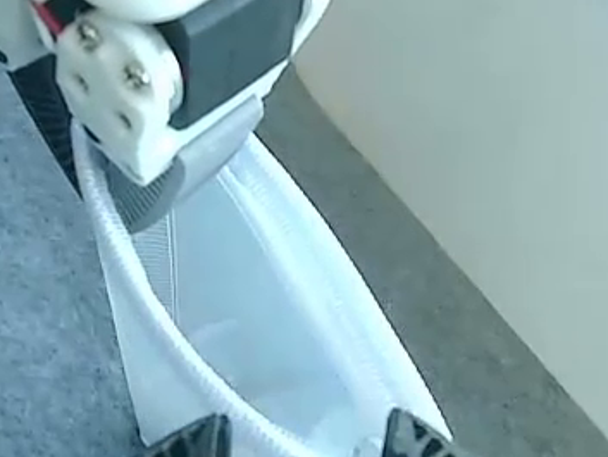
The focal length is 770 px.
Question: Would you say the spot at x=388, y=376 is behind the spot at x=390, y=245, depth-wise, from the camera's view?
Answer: nope

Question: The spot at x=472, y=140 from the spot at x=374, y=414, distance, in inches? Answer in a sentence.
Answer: That's roughly 17.4 inches.

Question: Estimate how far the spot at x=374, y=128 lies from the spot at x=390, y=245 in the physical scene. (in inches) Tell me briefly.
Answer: Around 5.0 inches, point to point.

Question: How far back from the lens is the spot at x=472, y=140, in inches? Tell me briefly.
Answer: 22.7 inches from the camera.

